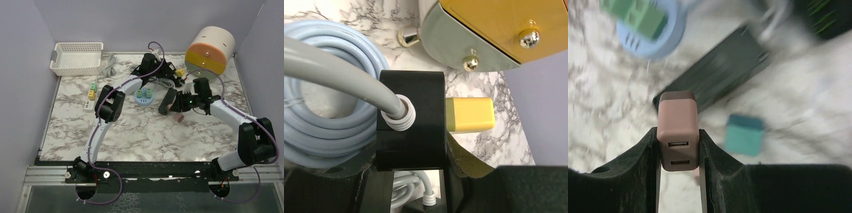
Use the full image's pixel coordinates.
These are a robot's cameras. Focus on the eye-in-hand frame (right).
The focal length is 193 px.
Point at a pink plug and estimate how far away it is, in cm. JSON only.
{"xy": [677, 128], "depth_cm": 11.9}
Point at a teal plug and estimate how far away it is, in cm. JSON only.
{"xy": [744, 134], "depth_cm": 22.6}
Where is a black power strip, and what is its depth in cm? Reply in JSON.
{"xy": [720, 71], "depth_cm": 22.6}
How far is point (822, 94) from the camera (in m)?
0.217
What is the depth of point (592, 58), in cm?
36.8
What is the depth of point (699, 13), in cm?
27.8
